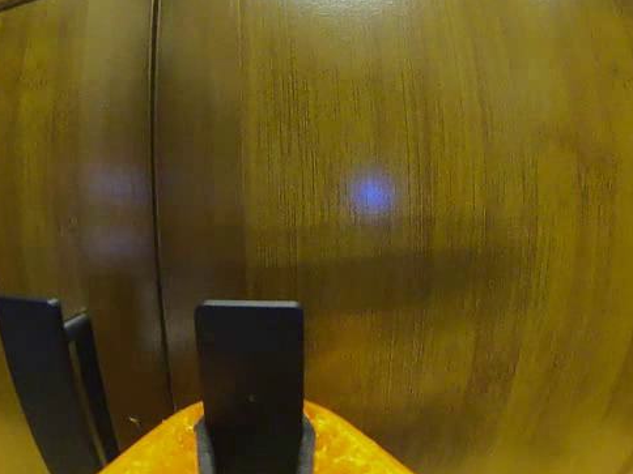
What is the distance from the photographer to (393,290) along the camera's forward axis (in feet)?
0.440

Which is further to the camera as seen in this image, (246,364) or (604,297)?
(604,297)

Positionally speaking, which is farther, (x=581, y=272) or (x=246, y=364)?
(x=581, y=272)

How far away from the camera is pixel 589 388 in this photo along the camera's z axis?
0.140 metres

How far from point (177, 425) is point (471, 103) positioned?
0.472 ft

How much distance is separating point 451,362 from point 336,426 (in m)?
0.051

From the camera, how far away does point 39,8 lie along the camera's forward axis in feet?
0.377

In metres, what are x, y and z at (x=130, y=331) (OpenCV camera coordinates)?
(-0.064, 0.038, 0.133)

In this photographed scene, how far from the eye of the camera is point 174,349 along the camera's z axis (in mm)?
133

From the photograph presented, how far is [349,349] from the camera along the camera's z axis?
0.137 metres

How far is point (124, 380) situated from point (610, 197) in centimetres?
19.4

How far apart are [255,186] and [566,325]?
0.417 feet

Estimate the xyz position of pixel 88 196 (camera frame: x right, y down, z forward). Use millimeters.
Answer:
(-78, -16, 128)

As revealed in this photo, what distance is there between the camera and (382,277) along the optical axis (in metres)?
0.133

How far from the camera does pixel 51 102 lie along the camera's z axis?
4.80 inches

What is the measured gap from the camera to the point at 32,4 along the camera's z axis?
11.4 cm

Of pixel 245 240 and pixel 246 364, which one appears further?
pixel 245 240

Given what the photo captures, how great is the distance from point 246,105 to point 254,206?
0.120 ft

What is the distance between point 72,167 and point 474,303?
148mm

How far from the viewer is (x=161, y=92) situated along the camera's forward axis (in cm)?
12.2

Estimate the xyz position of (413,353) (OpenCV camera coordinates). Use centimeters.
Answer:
(3.4, 4.5, 13.7)
